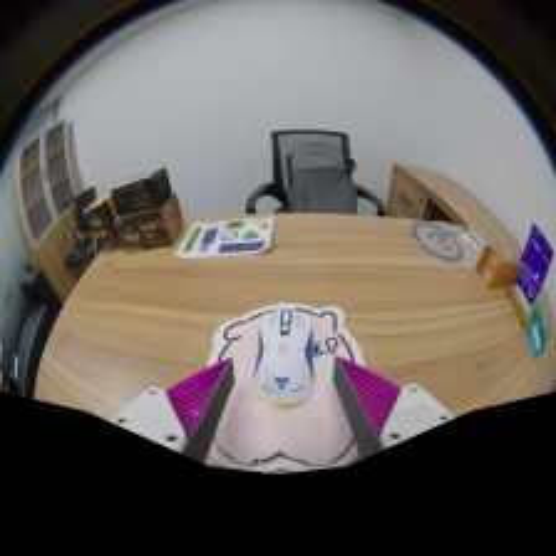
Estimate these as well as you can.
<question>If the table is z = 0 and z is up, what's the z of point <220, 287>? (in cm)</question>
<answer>0.0 cm</answer>
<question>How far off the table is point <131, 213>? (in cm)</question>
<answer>9.8 cm</answer>
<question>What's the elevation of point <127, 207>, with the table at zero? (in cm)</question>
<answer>11.6 cm</answer>
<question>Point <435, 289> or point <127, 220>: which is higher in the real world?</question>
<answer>point <127, 220></answer>
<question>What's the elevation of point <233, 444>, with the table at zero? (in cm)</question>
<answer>1.6 cm</answer>
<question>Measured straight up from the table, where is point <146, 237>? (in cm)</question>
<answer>3.4 cm</answer>
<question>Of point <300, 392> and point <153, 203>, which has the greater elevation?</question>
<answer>point <153, 203></answer>
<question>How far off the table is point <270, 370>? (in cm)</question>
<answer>3.6 cm</answer>
